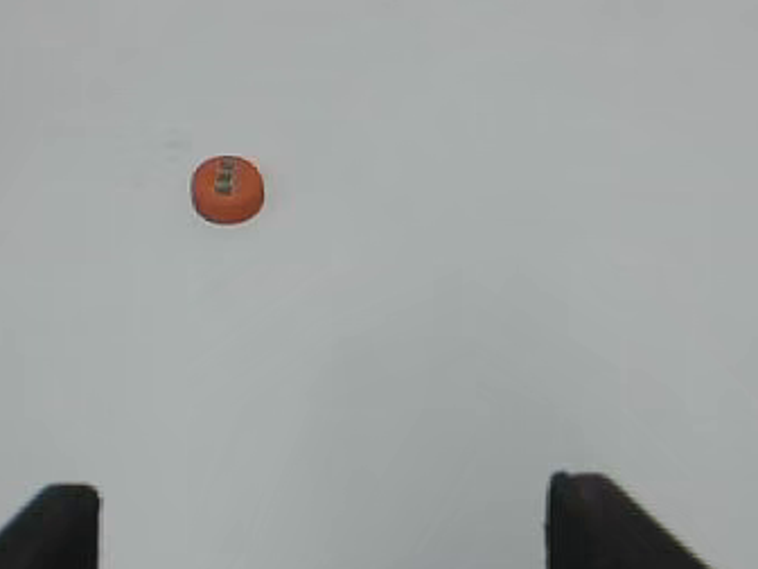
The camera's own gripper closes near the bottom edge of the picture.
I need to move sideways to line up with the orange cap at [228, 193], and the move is 3.1 centimeters left.
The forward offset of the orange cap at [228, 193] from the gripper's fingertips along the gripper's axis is 30.1 centimeters.
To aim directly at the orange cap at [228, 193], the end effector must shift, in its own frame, down.
